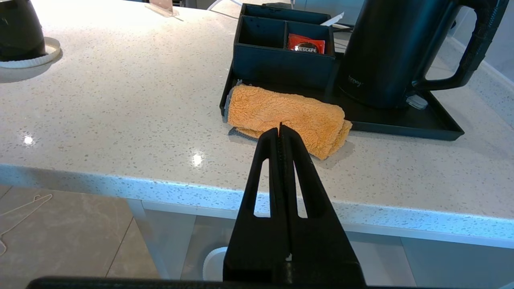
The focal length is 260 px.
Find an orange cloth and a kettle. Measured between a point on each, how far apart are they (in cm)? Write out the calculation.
Orange cloth: pixel (261, 107), depth ≈ 31.8 cm
Kettle: pixel (402, 26), depth ≈ 33.9 cm
Difference in the image plane ≈ 21.6 cm
Depth difference = 33.9 - 31.8 = 2.1 cm
Distance = √(difference in the image plane² + depth difference²) = √(21.6² + 2.1²) = 21.7 cm
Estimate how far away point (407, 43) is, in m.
0.349
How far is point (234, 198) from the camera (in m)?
0.284
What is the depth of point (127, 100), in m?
0.373
